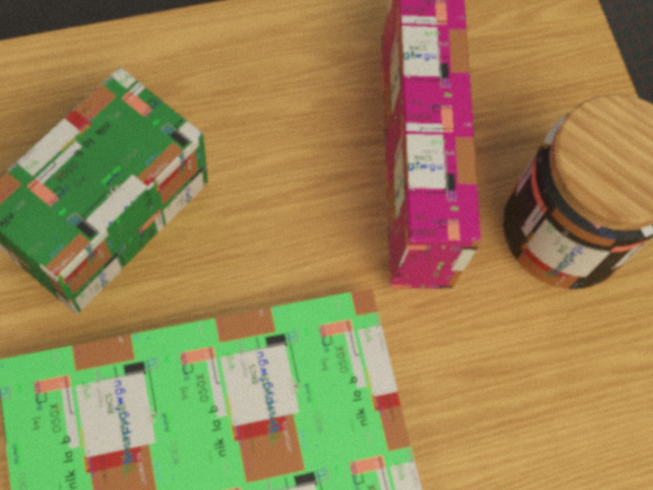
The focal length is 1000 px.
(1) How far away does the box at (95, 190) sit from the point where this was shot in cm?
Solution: 58.1 cm
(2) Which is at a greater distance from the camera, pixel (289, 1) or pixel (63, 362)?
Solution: pixel (289, 1)
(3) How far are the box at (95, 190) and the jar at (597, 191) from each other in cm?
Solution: 28.4 cm
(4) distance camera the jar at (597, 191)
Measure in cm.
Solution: 55.3 cm
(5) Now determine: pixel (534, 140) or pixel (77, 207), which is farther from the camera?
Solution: pixel (534, 140)
